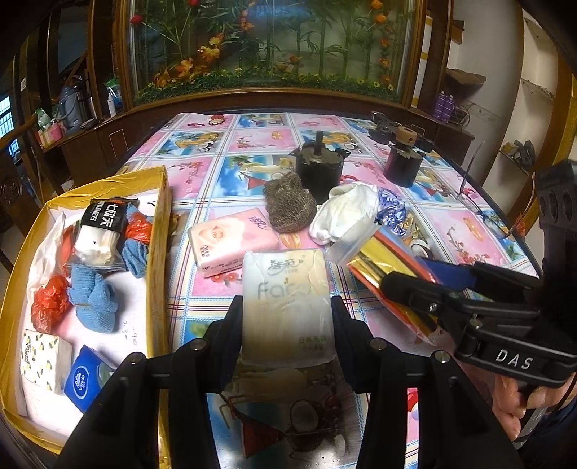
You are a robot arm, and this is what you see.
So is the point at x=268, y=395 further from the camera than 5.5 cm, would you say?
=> yes
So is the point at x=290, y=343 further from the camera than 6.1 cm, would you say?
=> yes
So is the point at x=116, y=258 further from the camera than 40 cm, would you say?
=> no
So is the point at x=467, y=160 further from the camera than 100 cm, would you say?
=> yes
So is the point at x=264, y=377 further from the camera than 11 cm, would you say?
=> yes
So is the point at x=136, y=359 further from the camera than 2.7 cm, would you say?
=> yes
